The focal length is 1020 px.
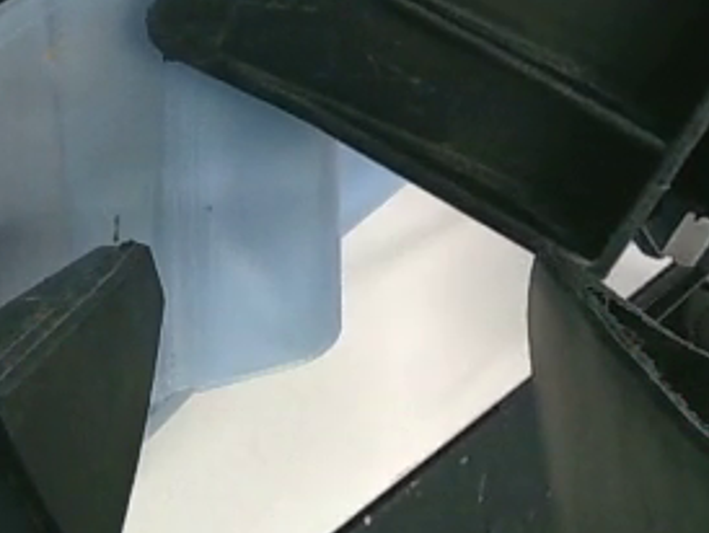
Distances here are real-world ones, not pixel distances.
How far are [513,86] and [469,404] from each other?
219mm

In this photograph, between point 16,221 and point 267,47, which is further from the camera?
point 16,221

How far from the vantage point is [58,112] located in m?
0.173

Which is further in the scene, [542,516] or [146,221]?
[542,516]

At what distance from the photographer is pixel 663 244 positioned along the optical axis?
0.530 ft

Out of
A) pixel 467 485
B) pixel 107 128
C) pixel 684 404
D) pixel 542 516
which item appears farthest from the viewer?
pixel 542 516

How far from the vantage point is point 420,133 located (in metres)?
0.153

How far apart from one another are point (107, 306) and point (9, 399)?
3.2cm

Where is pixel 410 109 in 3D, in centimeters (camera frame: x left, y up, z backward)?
(-0.8, 2.4, -15.2)

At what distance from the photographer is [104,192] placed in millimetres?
178

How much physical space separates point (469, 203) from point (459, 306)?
0.172 m

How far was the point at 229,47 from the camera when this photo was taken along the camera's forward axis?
0.152 meters

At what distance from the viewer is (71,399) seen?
0.365ft

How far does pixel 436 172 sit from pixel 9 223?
0.244 ft

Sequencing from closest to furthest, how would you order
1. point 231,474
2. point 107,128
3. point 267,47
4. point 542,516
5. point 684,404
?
point 684,404 < point 267,47 < point 107,128 < point 231,474 < point 542,516

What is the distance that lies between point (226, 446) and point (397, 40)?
0.131 m

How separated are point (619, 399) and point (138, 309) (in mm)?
72

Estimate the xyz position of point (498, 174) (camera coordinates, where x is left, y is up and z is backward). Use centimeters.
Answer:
(-2.2, 1.4, -15.4)

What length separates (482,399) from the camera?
0.361 metres

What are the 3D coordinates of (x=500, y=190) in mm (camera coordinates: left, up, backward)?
(-22, 12, -155)

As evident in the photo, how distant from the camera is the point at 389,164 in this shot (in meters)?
0.158

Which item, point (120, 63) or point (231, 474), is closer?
point (120, 63)

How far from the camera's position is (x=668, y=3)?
0.465ft
